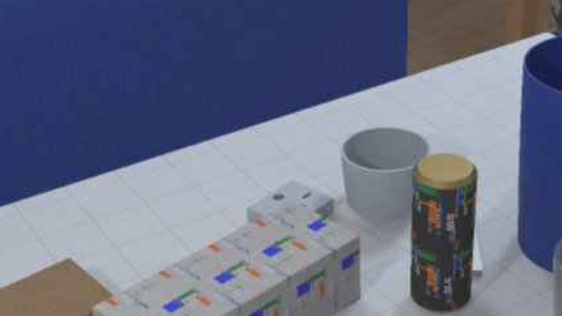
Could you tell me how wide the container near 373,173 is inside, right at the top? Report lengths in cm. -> 8.4
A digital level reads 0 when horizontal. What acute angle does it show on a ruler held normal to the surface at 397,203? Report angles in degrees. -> 6
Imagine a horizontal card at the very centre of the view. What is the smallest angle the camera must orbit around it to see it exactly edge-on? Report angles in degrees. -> 30
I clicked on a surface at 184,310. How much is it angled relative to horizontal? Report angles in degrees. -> 0
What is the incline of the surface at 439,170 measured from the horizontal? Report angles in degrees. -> 0
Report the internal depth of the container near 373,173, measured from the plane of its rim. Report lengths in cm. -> 5.3
